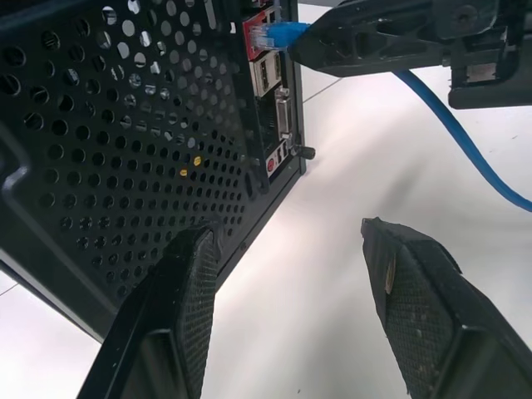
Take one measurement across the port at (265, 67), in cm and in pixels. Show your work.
Real size ≈ 2.1 cm
Edge pixels: (263, 54), (269, 91)
Apparent size = sqrt((269 - 263)^2 + (91 - 54)^2) = 37 px
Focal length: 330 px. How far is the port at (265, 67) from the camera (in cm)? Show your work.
Depth = focal length * real size / apparent size = 330 * 2.1 / 37 = 18.7 cm
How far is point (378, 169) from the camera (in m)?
0.266
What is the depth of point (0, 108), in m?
0.083
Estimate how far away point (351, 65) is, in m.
0.133
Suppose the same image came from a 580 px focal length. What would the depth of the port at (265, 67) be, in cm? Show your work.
Depth = focal length * real size / apparent size = 580 * 2.1 / 37 = 32.9 cm
